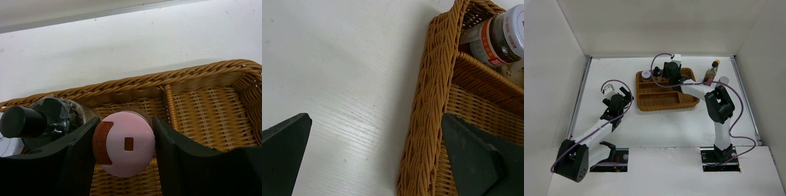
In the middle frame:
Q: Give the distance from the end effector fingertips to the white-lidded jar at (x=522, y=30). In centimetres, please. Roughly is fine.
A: 20
